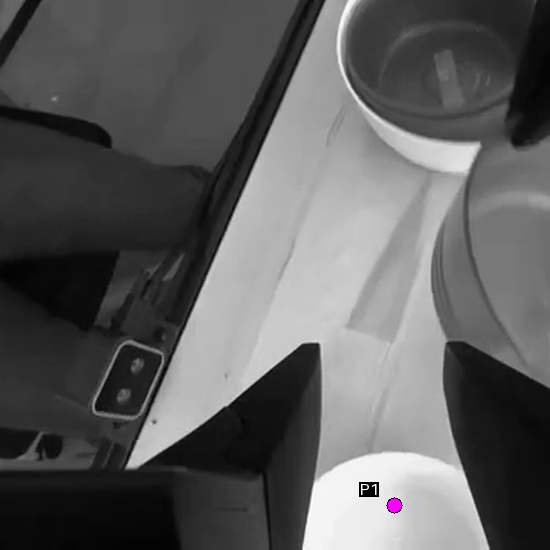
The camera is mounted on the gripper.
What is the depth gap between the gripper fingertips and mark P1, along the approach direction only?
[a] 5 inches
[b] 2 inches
a
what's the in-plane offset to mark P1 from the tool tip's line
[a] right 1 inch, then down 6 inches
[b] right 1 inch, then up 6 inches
a
